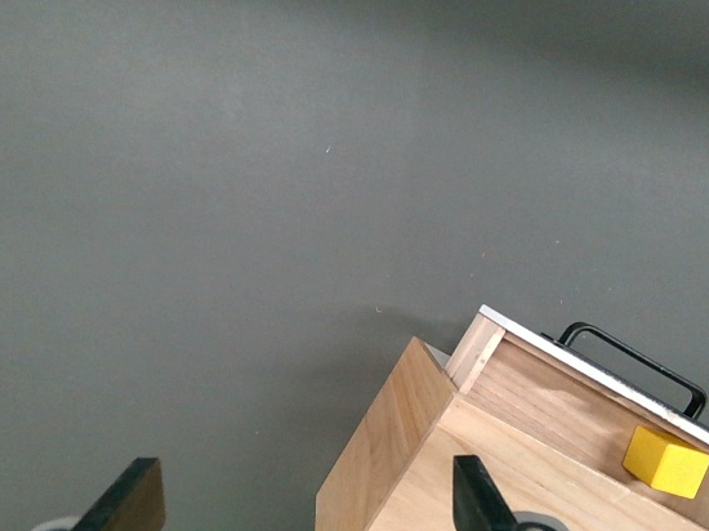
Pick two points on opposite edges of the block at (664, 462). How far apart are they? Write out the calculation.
Actual size ≈ 5.5 cm
Edge pixels: (653, 488), (676, 438)
Apparent size = √((676 − 653)² + (488 − 438)²) = 55 px
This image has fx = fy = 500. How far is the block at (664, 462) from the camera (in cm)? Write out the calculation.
Distance = focal length × actual size / apparent size = 500 × 5.5 / 55 = 50.0 cm
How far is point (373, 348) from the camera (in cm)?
64.0
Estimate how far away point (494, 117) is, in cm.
58.9
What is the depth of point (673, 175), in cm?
60.9
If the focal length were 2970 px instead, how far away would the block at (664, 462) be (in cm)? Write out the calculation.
Distance = focal length × actual size / apparent size = 2970 × 5.5 / 55 = 297.0 cm
